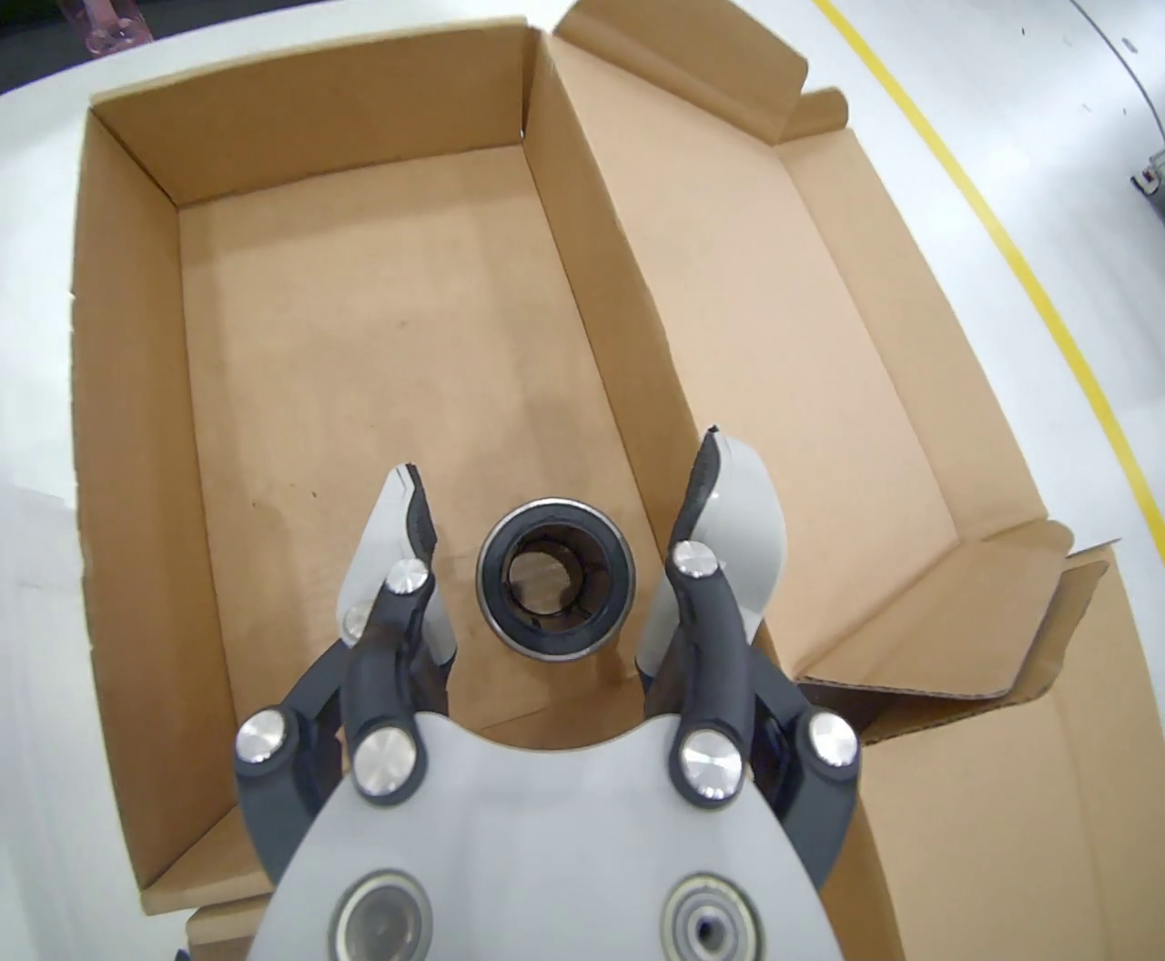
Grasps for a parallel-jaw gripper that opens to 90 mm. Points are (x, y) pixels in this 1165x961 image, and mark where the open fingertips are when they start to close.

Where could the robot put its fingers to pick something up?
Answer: [[545, 680], [550, 481]]

